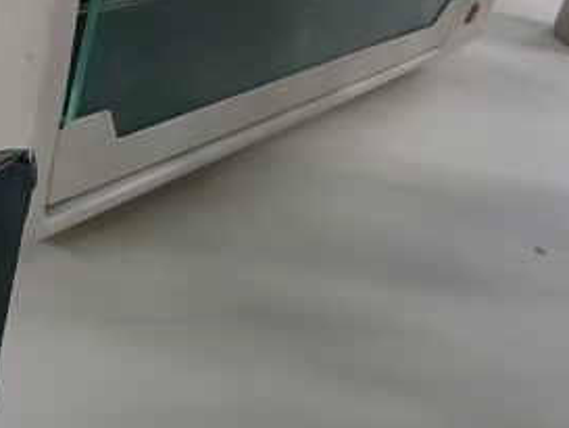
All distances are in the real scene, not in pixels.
Prompt: Between the point at (9, 82) and the point at (117, 132), what's the distance? Roughly is fine. Tell me briefly.
Response: roughly 4 centimeters

Prompt: Nearer to camera: the point at (65, 19), or the point at (476, 1)? Answer in a sentence.
Response: The closer one is the point at (65, 19).

Prompt: Is it more than 20 centimeters from the camera to the point at (267, 128)?
Response: Yes.

Prompt: Depth comparison between the point at (30, 69) and the point at (117, 132): which is farther? Answer in a sentence.
Response: The point at (117, 132) sits farther back.

Prompt: Give me the depth of the point at (234, 149). Roughly is fine. Answer in a sentence.
Response: It's roughly 31 centimeters from the lens.

